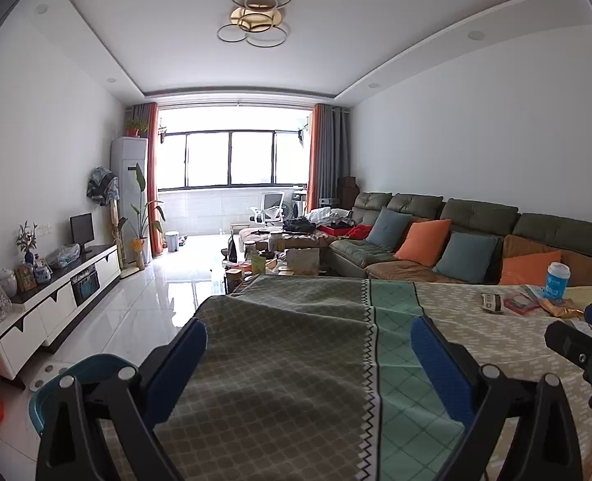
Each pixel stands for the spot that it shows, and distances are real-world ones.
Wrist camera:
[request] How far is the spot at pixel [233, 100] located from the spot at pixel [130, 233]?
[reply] roughly 2.43 m
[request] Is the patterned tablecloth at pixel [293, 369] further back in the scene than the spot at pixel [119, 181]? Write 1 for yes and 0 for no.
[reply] 0
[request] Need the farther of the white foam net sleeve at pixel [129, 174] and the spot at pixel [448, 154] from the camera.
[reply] This photo doesn't show any white foam net sleeve.
